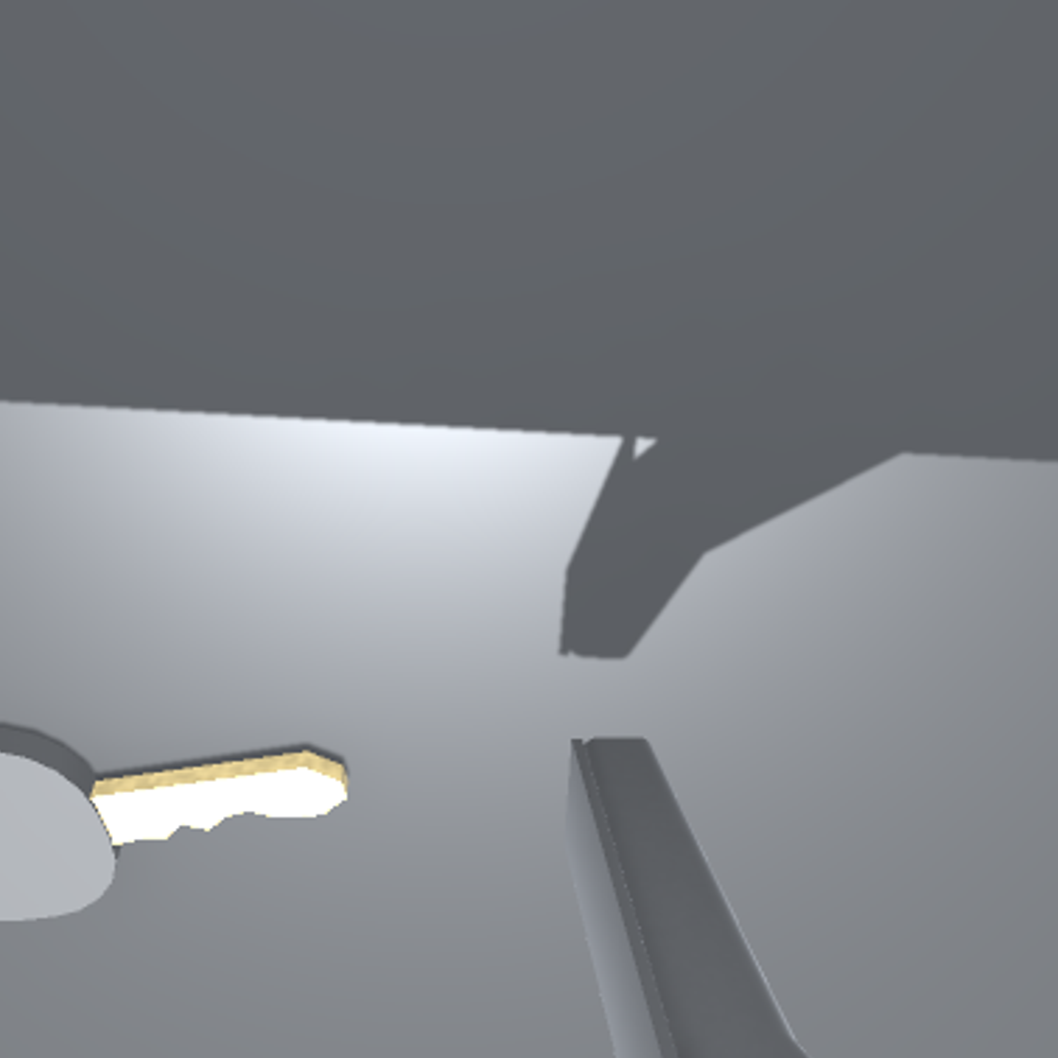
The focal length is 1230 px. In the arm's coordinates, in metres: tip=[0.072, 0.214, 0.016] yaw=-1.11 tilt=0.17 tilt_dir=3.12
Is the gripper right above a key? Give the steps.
Key: at (57, 818)
Going straight down, the gripper lands at: (255, 636)
Error right in the picture ~ -0.020 m
Error up in the picture ~ -0.022 m
Picture right, in the arm's axes = (cos(yaw), sin(yaw)) = (cos(-1.11), sin(-1.11)) = (0.445, -0.896)
Picture up, in the arm's axes = (-sin(yaw), cos(yaw)) = (0.896, 0.445)
Move = error right * picture right + error up * picture up = -0.020 * (0.445, -0.896) + (-0.022) * (0.896, 0.445) = (-0.029, 0.008) m
Goal = tip + move = (0.072, 0.214) + (-0.029, 0.008) = (0.043, 0.222) m
Length of the move = sqrt((-0.029)**2 + 0.008**2) = 0.030 m
Lined up (within 0.02 m)? 0.030 >= 0.02, so no
